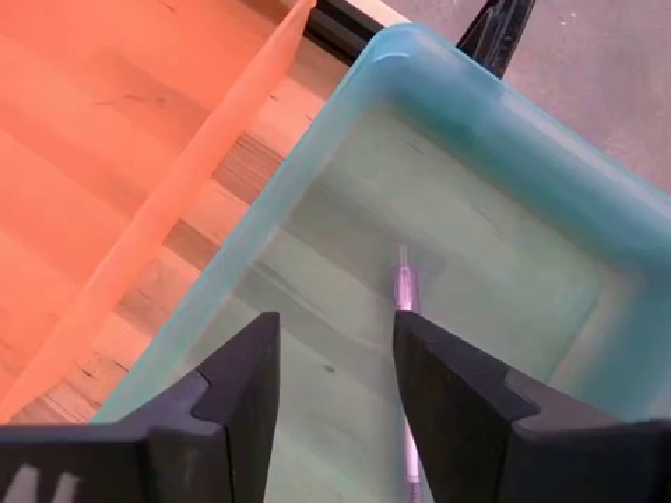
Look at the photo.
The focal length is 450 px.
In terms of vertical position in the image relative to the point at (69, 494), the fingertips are further up.
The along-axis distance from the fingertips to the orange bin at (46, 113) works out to 163 mm.
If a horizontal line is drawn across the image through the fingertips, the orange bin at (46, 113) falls above it.
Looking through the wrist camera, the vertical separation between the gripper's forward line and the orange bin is 40 mm up.
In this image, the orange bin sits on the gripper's left.
